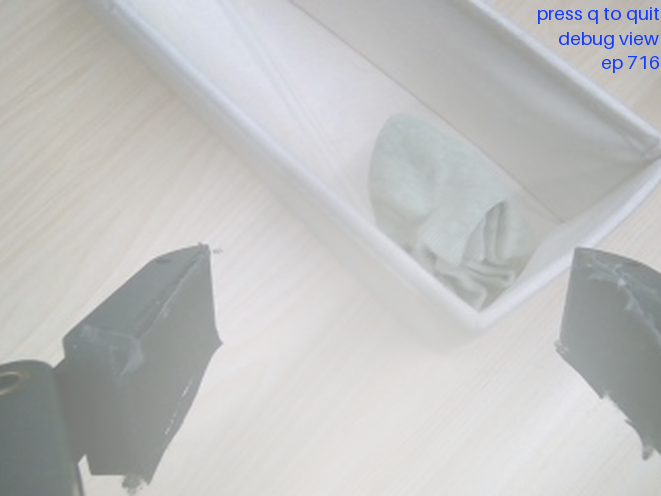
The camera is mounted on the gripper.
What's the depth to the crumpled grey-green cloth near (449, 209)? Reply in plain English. Its depth is about 17.0 cm.
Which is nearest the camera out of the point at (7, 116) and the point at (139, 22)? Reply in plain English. The point at (139, 22) is nearer.
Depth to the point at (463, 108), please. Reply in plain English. It's 24.2 cm away.
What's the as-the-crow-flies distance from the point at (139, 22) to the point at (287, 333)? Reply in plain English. Roughly 17.0 cm in a straight line.
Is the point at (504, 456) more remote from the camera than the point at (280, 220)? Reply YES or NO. NO
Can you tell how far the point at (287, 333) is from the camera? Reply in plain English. 25.7 cm or so.
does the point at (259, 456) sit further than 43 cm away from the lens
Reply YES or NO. NO
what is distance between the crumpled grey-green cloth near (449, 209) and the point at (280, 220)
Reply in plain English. approx 13.1 cm
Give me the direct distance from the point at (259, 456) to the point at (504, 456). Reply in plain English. That's roughly 12.9 cm.
